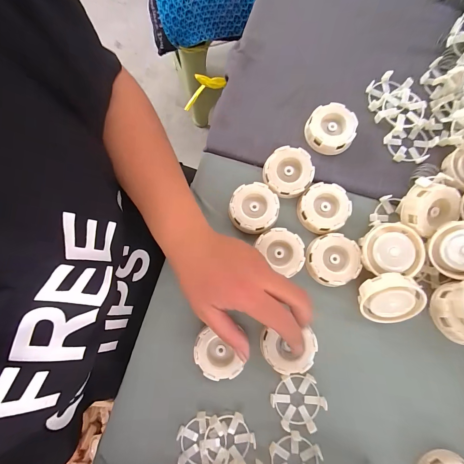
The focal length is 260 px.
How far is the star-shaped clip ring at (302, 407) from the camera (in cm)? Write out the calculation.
Edge pixels: (309, 374), (309, 433)
Physical span ≈ 6.7 cm
Span in the image = 433 - 374 = 59 px
Distance = focal length · physical span / span in the image = 260 · 6.7 / 59 = 29.5 cm
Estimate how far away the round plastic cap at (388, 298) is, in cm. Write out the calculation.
Edge pixels: (357, 298), (427, 298)
Physical span ≈ 7.6 cm
Span in the image = 427 - 357 = 70 px
Distance = focal length · physical span / span in the image = 260 · 7.6 / 70 = 28.2 cm
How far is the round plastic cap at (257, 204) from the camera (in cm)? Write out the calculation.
Edge pixels: (254, 181), (253, 234)
Physical span ≈ 6.7 cm
Span in the image = √((254 - 253)² + (234 - 181)²) = 53 px
Distance = focal length · physical span / span in the image = 260 · 6.7 / 53 = 32.9 cm
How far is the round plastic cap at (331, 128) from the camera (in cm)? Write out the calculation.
Edge pixels: (304, 128), (356, 128)
Physical span ≈ 6.8 cm
Span in the image = 356 - 304 = 52 px
Distance = focal length · physical span / span in the image = 260 · 6.8 / 52 = 34.0 cm
